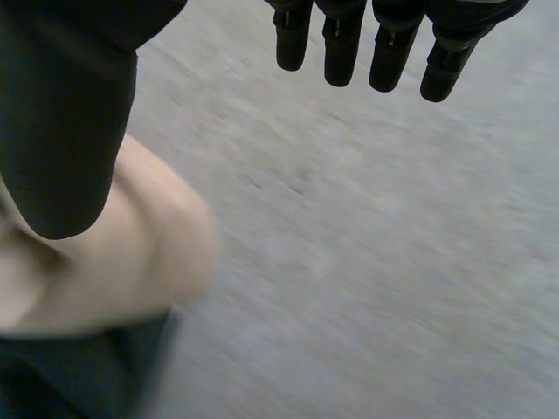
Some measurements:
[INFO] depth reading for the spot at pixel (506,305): 67 cm.
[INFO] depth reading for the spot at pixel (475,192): 63 cm.
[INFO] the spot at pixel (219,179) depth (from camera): 60 cm.
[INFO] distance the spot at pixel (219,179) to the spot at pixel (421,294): 44 cm.
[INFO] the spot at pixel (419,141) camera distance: 61 cm.
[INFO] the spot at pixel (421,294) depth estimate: 66 cm.
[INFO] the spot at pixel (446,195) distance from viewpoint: 63 cm.
